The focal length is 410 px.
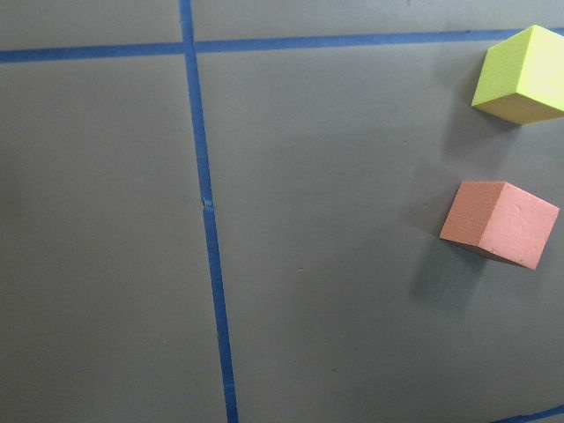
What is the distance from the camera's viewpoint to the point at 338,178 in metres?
0.38

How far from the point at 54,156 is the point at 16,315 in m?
0.14

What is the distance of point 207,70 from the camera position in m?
0.36

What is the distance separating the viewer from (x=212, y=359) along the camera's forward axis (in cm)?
37.3

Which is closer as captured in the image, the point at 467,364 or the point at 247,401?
the point at 247,401

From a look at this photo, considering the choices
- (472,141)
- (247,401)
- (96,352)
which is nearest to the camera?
(96,352)

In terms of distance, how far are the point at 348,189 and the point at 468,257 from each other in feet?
0.48

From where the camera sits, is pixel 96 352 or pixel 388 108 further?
pixel 388 108

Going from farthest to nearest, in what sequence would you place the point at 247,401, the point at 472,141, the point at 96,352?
the point at 472,141 → the point at 247,401 → the point at 96,352

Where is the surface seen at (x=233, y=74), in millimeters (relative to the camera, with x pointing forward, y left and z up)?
(361, 42, 123)

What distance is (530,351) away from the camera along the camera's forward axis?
0.43m

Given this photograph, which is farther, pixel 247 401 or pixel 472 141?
pixel 472 141

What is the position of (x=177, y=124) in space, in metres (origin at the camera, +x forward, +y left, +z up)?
(0.355, 0.091, 0.077)

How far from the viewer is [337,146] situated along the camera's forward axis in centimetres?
38.2

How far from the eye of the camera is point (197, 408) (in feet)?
1.22

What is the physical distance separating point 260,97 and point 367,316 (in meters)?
0.23

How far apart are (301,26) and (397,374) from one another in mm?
345

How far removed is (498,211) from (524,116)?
0.360 feet

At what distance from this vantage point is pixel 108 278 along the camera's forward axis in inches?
13.89

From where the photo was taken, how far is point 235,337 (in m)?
0.38

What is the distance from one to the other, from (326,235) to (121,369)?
219 mm

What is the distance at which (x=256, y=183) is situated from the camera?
0.37 metres

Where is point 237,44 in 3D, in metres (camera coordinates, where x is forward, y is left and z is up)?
(0.360, 0.039, 0.149)
